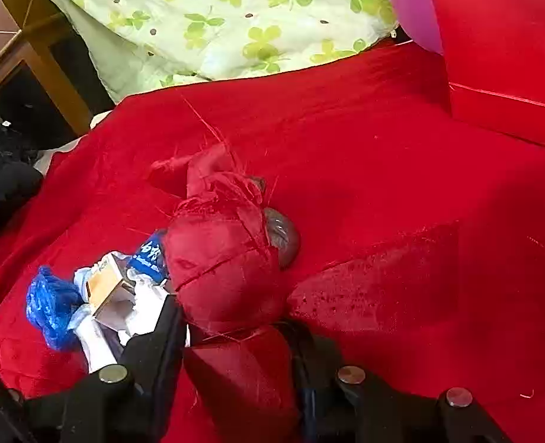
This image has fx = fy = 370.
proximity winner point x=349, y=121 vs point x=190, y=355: point x=190, y=355
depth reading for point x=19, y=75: 34 inches
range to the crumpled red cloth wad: 4 inches
